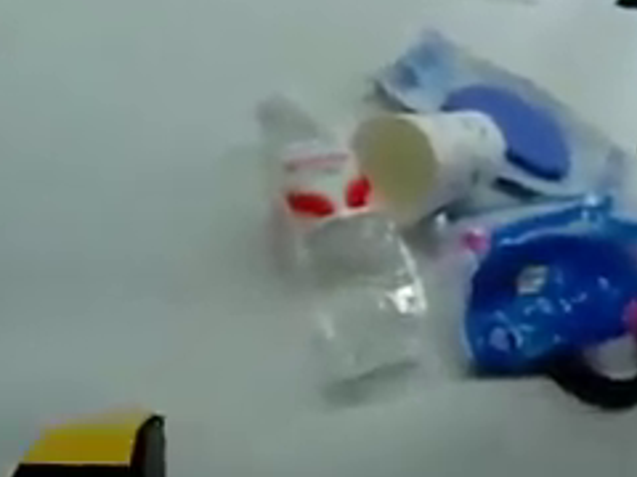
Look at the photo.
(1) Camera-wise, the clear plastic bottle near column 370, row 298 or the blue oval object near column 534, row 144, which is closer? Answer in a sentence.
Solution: Comparing the clear plastic bottle near column 370, row 298 with the blue oval object near column 534, row 144, the nearer to the camera is the clear plastic bottle.
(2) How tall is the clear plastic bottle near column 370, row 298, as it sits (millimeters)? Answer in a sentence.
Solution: The clear plastic bottle near column 370, row 298 stands 55 mm high.
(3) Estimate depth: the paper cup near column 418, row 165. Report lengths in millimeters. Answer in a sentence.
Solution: In this image, the depth of the paper cup near column 418, row 165 is roughly 310 mm.
